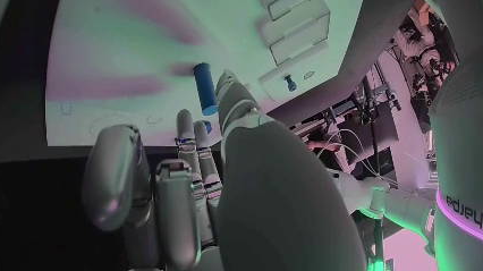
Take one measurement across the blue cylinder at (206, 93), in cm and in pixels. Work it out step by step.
Actual span ≈ 4.4 cm
Opposite edges: (200, 63), (210, 114)
Span in the image = √((210 - 200)² + (114 - 63)²) = 52 px
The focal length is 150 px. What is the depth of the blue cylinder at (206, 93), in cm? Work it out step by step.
Depth = focal length · actual span / span in the image = 150 · 4.4 / 52 = 12.7 cm
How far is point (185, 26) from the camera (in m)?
0.101
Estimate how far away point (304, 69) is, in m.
0.219
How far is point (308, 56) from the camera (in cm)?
18.7
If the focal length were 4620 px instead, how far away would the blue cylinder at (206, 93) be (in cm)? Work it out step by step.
Depth = focal length · actual span / span in the image = 4620 · 4.4 / 52 = 390.9 cm
